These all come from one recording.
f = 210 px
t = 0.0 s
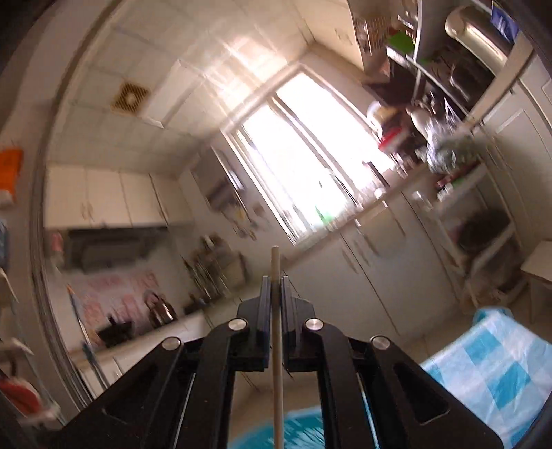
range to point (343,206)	1.53 metres
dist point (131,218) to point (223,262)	0.92 metres
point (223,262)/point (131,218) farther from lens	point (223,262)
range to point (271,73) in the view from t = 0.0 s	1.62 metres
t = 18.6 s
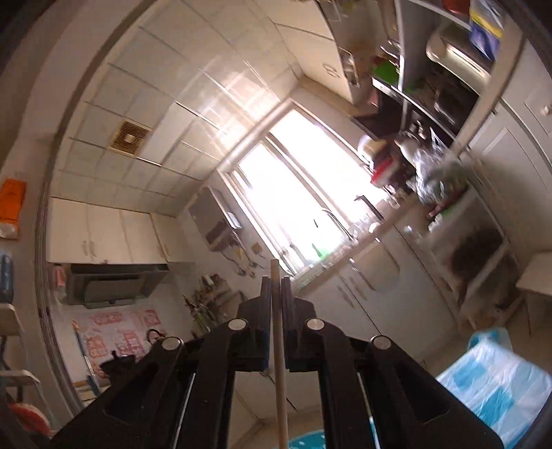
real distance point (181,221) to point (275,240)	1.20 metres
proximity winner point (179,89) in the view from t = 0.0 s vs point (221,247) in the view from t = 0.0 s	point (179,89) in the view from t = 0.0 s
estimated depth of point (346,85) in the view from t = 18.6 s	1.22 metres
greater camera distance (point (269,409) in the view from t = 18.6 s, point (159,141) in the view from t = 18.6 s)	point (159,141) in the view from t = 18.6 s
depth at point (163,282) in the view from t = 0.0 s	1.83 metres
